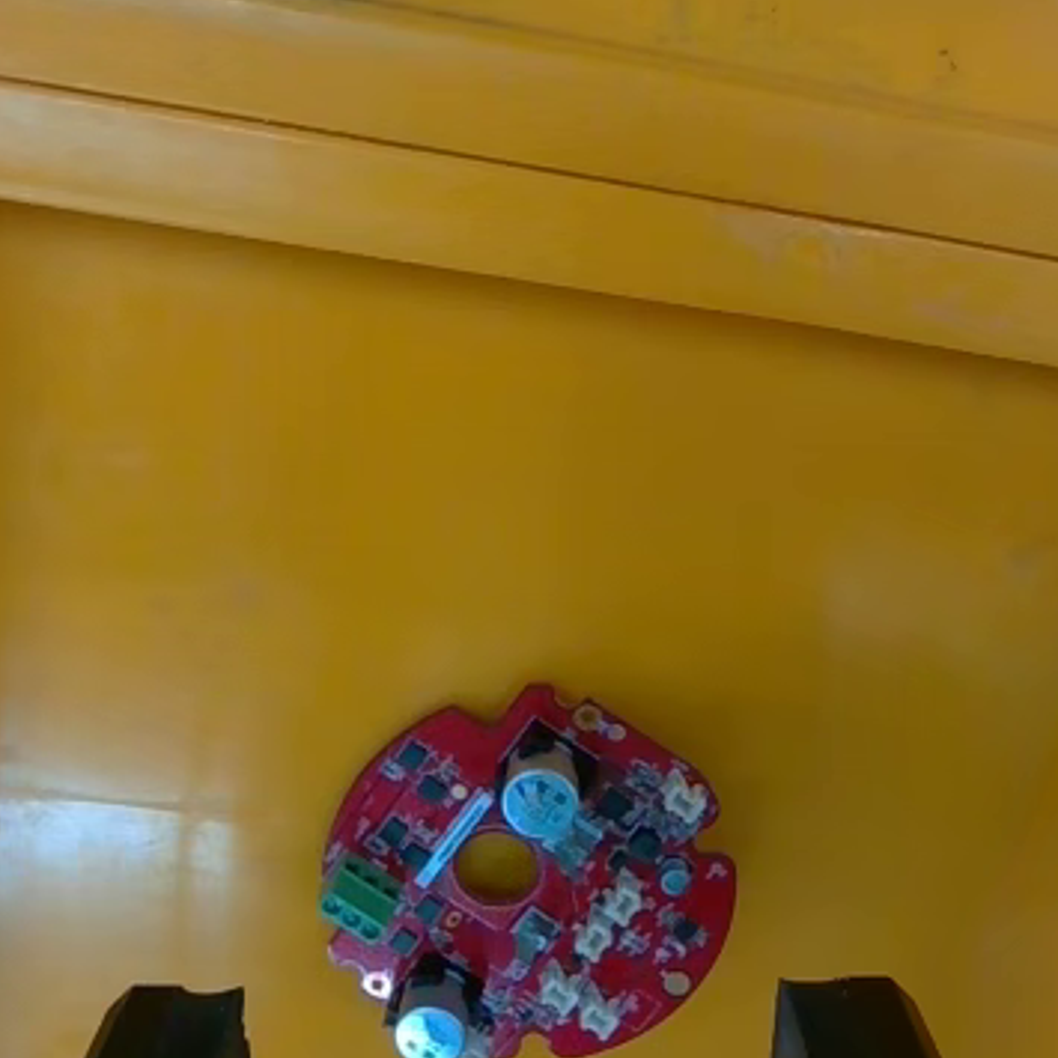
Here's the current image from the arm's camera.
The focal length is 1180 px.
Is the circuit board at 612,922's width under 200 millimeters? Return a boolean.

True

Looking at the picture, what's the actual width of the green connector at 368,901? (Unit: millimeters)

Something like 17 millimeters.

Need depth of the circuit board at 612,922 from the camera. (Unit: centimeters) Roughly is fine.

It's 26 centimeters away.

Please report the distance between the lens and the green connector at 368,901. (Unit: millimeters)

The camera is 259 millimeters from the green connector at 368,901.

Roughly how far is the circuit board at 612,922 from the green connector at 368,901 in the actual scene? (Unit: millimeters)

Around 55 millimeters.

